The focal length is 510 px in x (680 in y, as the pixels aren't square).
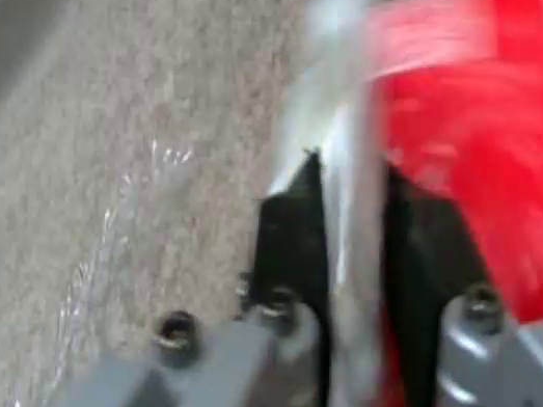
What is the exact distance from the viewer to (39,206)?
249 millimetres

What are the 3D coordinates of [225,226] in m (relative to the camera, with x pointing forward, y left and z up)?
(0.175, 0.015, -0.006)

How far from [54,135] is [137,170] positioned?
0.078m

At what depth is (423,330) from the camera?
0.294ft

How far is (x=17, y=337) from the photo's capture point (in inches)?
8.70

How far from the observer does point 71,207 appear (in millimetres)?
233

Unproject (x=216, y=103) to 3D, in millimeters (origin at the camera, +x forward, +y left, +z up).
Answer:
(201, 21, 30)

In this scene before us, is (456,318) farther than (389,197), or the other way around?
(389,197)

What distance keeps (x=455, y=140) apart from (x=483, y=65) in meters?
0.018

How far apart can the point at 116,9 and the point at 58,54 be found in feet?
0.150

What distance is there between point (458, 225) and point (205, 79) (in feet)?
0.447

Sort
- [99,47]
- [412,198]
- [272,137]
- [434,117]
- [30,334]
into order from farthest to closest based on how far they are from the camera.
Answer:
[99,47] > [30,334] > [272,137] > [434,117] > [412,198]

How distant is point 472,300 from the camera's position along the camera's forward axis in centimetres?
8.1

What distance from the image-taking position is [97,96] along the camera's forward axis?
257 millimetres

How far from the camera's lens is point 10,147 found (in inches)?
11.41

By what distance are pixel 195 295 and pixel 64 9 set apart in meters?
0.210

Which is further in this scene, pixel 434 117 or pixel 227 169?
pixel 227 169

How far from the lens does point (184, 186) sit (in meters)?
0.195

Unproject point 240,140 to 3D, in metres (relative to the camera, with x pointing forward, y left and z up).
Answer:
(0.186, 0.011, 0.017)

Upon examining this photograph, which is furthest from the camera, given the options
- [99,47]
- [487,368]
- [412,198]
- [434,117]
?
[99,47]

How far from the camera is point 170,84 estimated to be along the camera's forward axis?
8.81 inches

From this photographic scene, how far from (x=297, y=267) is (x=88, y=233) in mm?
148

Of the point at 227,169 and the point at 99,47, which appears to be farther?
the point at 99,47
